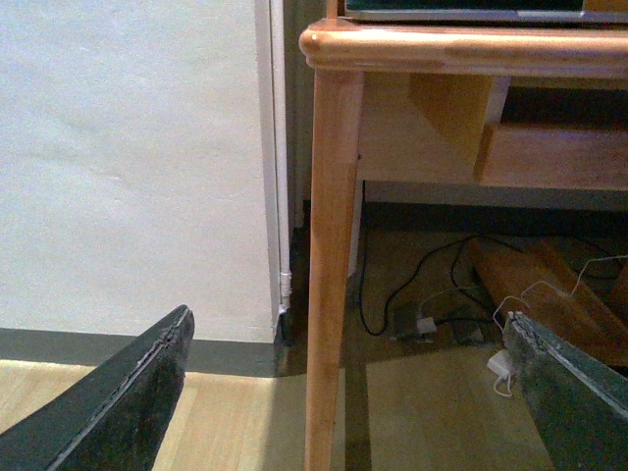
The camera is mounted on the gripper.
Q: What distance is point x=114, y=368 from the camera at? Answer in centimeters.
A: 7.4 cm.
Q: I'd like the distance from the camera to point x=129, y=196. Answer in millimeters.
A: 701 mm.
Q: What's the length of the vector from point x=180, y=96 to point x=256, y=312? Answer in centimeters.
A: 45.5 cm.
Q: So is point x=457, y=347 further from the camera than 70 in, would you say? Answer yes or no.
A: No.
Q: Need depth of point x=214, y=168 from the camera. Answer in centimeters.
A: 67.0 cm.
